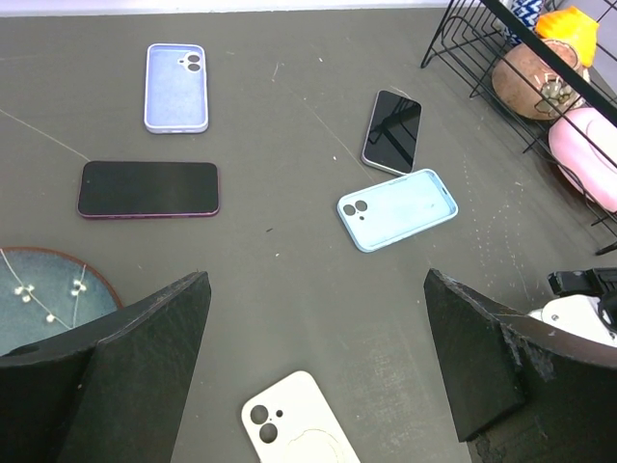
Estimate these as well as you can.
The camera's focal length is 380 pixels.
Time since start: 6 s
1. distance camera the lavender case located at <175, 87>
50 centimetres
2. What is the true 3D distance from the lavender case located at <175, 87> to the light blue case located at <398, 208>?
34 centimetres
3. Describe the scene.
Several phones and phone cases are spread out on a scuffed grey surface. A black wire rack holding colourful items stands at the upper right, and a round blue-grey object with a brown rim is at the left. Two dark gripper fingers reach in from the bottom.
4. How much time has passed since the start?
6 seconds
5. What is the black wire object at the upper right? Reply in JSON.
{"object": "wire rack"}
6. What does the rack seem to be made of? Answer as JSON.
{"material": "metal"}
